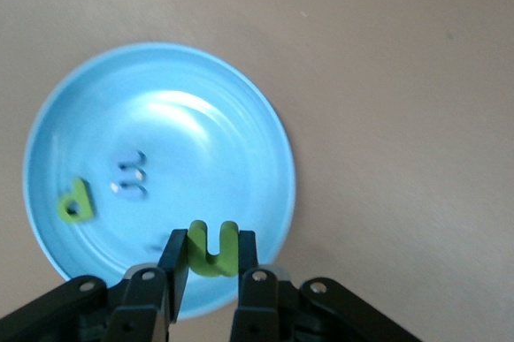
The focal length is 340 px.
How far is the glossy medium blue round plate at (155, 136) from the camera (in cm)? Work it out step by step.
Real size ≈ 19.6 cm
Edge pixels: (24, 179), (287, 141)
Size in pixels = √((287 - 24)² + (179 - 141)²) = 266 px
Depth = focal length × real size / size in pixels = 340 × 19.6 / 266 = 25.1 cm
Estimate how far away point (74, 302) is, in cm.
10.2
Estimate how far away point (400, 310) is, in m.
0.261
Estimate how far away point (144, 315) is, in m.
0.090
